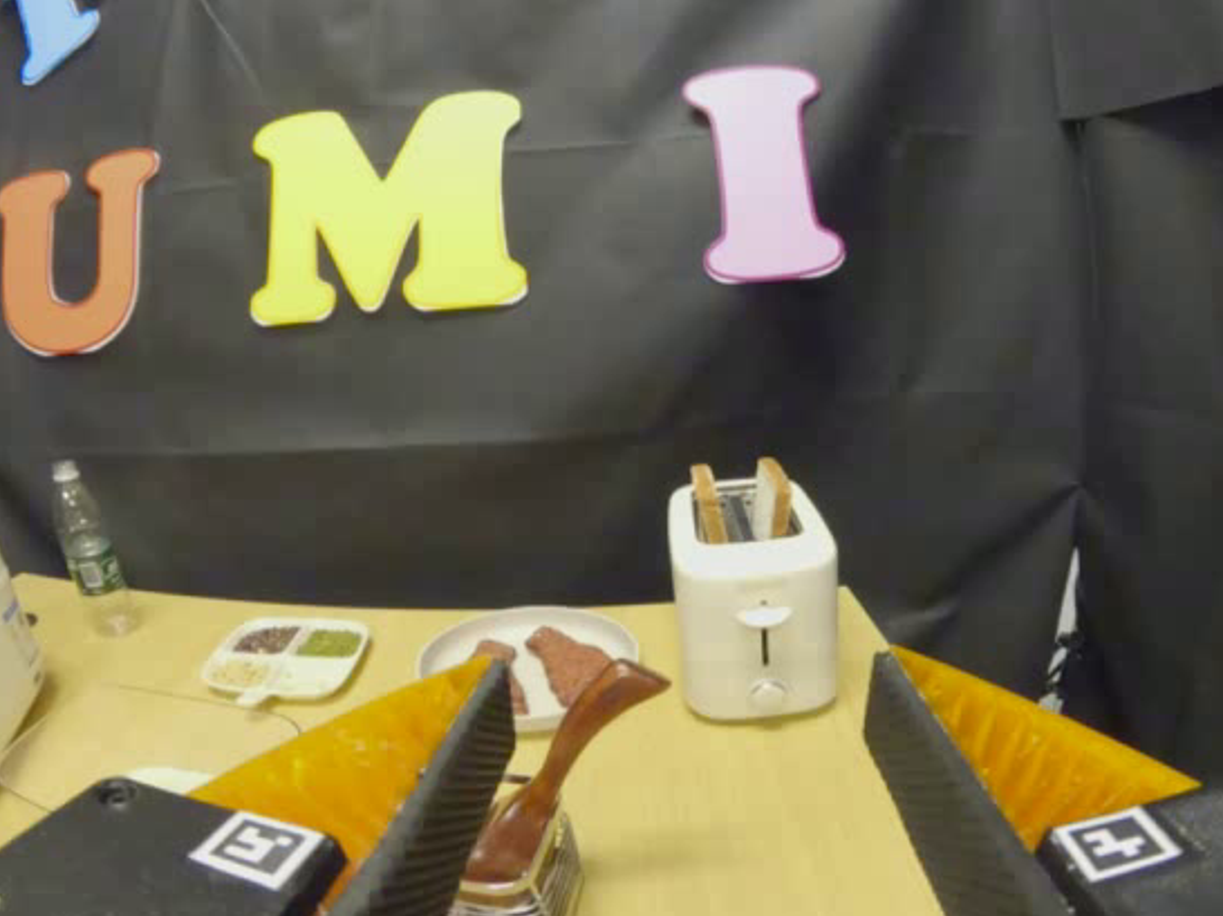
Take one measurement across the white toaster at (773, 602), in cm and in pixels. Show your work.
Real size ~ 11.9 cm
Edges: (676, 604), (833, 601)
Size in pixels = sqrt((833 - 676)**2 + (604 - 601)**2) = 157 px
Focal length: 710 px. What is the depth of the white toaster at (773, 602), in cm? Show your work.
Distance from the camera = focal length * real size / size in pixels = 710 * 11.9 / 157 = 53.8 cm
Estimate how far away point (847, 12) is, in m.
0.833
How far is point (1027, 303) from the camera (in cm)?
88.5
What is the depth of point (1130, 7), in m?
0.675
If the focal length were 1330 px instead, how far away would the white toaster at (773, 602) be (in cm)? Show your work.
Distance from the camera = focal length * real size / size in pixels = 1330 * 11.9 / 157 = 100.8 cm
